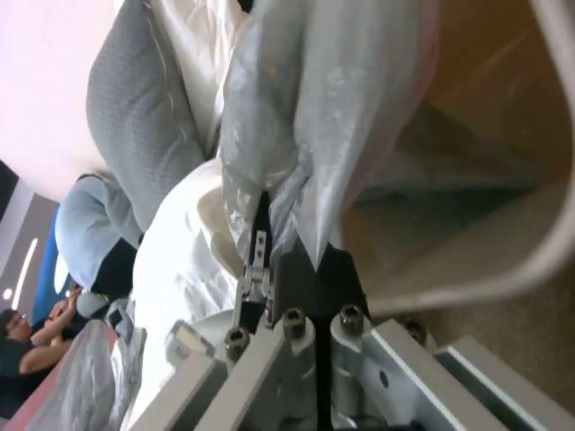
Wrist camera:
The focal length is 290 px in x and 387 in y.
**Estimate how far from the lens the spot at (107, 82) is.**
0.628 metres.

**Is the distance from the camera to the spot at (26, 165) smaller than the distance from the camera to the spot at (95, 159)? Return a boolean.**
False

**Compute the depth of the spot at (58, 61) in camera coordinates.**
1.164 metres.

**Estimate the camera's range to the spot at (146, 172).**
0.623 metres.

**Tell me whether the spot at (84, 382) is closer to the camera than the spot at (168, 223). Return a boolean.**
False

